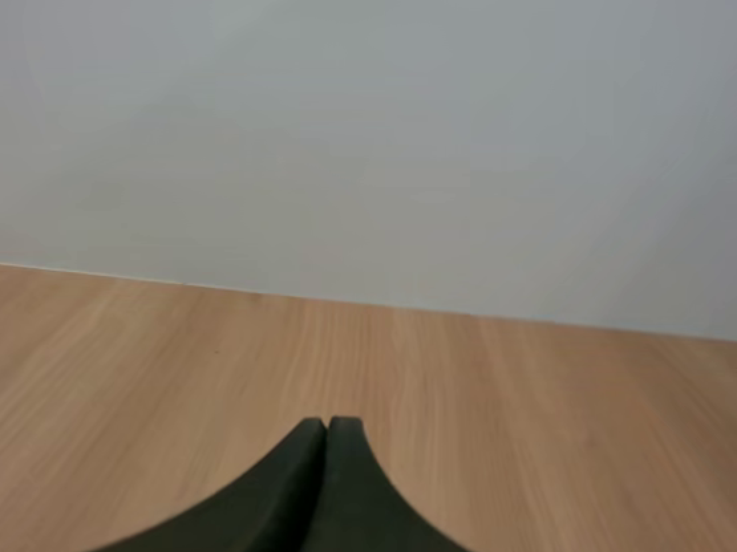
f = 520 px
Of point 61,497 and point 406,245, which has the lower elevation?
point 61,497
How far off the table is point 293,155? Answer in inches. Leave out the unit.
5.2
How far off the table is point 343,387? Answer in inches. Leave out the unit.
0.0
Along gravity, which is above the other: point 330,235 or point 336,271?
point 330,235
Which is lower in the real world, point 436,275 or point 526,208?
point 436,275
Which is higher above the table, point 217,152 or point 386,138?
point 386,138
